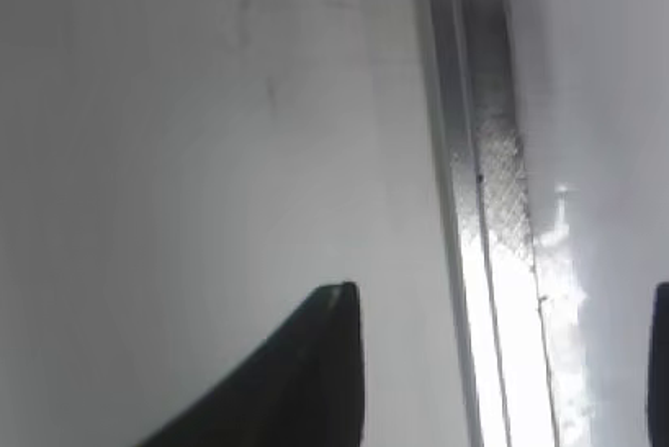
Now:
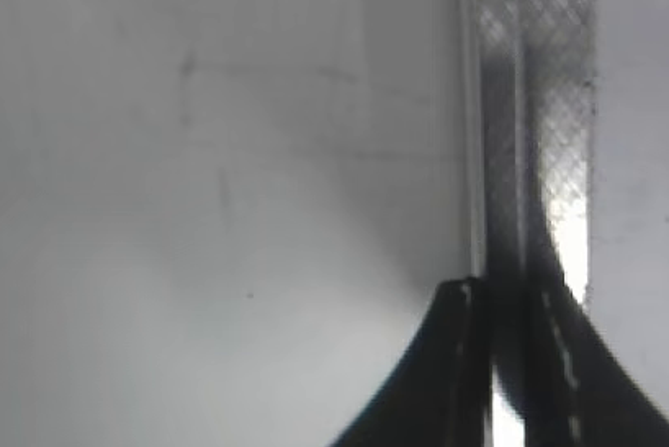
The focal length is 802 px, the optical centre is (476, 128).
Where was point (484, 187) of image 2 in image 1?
[442, 72]
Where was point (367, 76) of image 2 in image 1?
[359, 2]
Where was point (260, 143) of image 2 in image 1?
[292, 52]
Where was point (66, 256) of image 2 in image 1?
[168, 137]
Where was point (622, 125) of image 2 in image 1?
[535, 26]
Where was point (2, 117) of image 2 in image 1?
[129, 40]
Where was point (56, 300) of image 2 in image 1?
[162, 169]
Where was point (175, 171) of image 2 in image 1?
[238, 74]
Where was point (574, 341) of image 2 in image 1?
on the gripper
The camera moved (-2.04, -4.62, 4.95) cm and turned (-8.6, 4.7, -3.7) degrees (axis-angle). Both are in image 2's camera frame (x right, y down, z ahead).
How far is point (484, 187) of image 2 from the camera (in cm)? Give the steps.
Match in image 1: (442, 72)
Lens distortion: small
Corrected for the turn = (442, 72) rotated by (8.6, -4.7, 3.7) degrees = (382, -56)
Shift in y = -56 - 187 = -243 px
Pixels from centre = -56 - 128 = -184 px
Depth = (focal length × move down - pixels from centre × move ahead) / shift = (802 × (-4.62) - (-184) × 4.95) / (-243) = (-3705.24 - (-910.8)) / (-243) = -2794.44 / (-243) = 11.5 cm
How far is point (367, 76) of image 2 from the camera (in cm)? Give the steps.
Match in image 1: (359, 2)
Lens distortion: small
Corrected for the turn = (359, 2) rotated by (8.6, -4.7, 3.7) degrees = (298, -138)
Shift in y = -138 - 76 = -214 px
Pixels from centre = -138 - 128 = -266 px
Depth = (focal length × move down - pixels from centre × move ahead) / shift = (802 × (-4.62) - (-266) × 4.95) / (-214) = (-3705.24 - (-1316.7)) / (-214) = -2388.54 / (-214) = 11.2 cm
